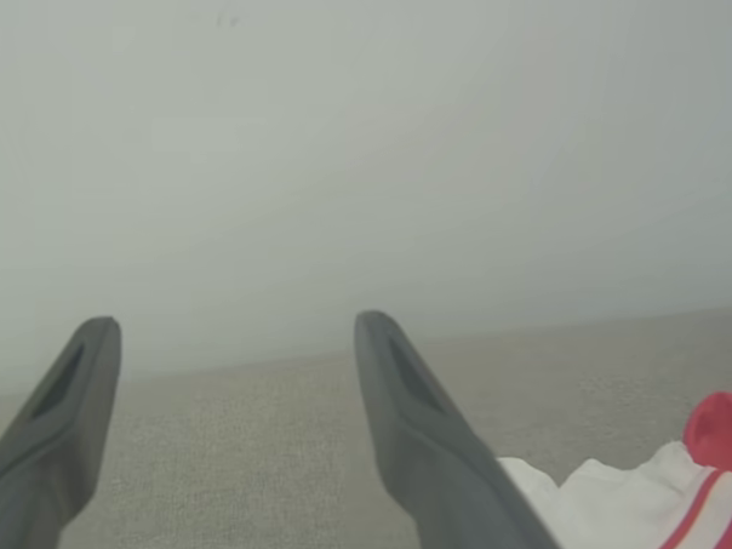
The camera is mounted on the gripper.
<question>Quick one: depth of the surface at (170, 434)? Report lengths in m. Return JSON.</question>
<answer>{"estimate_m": 0.376}</answer>
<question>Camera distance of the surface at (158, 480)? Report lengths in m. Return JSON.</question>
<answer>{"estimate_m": 0.331}</answer>
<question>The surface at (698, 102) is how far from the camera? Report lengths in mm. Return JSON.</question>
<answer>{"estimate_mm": 636}</answer>
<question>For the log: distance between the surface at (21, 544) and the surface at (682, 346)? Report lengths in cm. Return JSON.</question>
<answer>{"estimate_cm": 48.0}</answer>
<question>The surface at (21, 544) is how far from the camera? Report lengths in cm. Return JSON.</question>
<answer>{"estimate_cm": 6.2}</answer>
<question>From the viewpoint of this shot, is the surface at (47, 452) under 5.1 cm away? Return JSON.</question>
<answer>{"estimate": false}</answer>
